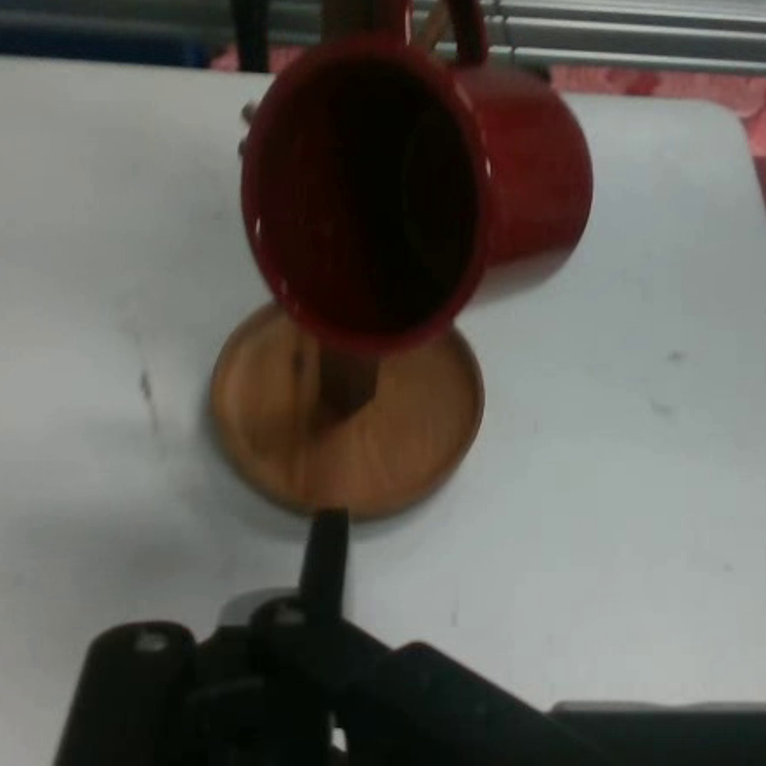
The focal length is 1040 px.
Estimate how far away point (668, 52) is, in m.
0.951
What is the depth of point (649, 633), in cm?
50.6
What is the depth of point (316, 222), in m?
0.383
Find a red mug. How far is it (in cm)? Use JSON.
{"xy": [406, 175], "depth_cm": 41.9}
